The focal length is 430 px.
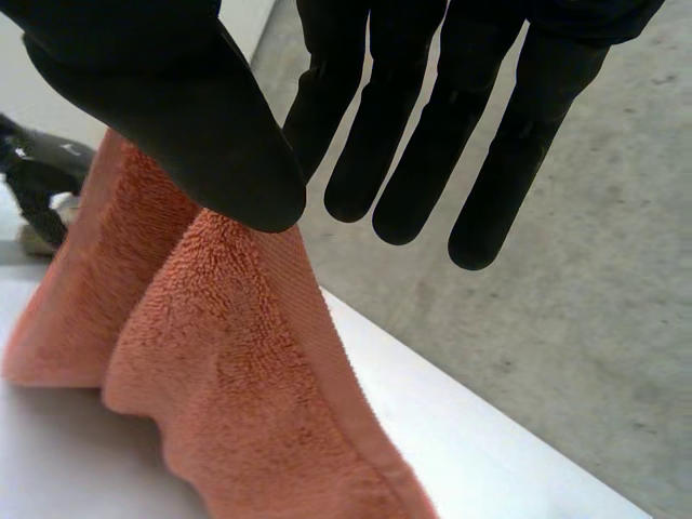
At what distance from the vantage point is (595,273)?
66.2 cm

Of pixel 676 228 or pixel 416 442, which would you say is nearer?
pixel 416 442

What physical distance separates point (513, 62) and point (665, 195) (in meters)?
0.317

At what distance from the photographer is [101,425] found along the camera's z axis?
323 mm

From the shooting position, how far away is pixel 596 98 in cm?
65.9

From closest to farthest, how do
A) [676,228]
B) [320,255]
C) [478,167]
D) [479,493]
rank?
[479,493] → [676,228] → [478,167] → [320,255]

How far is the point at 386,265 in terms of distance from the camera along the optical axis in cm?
82.6

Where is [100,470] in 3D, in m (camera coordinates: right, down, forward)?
(-0.168, 0.149, 0.292)

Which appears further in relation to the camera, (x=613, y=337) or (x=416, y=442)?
(x=613, y=337)

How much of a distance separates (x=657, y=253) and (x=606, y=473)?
1.145 feet

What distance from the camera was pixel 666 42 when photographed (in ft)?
2.025

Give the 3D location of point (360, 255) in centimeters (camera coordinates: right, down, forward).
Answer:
(3.6, -0.1, 85.2)

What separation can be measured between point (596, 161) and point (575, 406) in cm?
38.9

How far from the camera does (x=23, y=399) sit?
31.3 cm

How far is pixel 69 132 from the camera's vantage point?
2.449 feet

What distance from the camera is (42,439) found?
0.294 metres

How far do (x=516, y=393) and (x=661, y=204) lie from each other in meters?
0.368

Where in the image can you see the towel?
(237,378)
